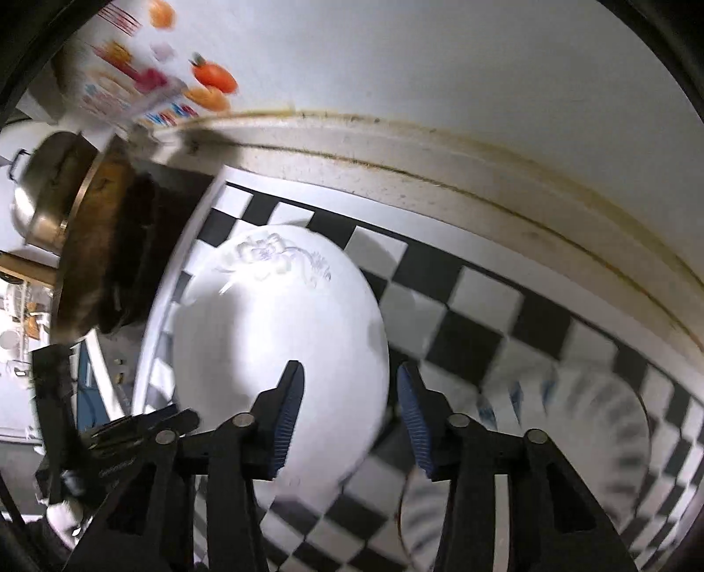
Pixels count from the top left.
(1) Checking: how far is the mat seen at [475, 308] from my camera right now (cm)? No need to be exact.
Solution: Around 17 cm.
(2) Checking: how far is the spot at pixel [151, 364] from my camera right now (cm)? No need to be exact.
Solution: Around 28 cm.
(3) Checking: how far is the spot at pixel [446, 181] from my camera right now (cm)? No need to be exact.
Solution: Around 18 cm.
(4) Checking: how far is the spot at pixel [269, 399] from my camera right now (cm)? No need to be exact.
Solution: Around 9 cm.
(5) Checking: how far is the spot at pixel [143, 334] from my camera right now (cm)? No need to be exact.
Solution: Around 28 cm.
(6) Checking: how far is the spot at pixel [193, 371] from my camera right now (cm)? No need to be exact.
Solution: Around 23 cm.
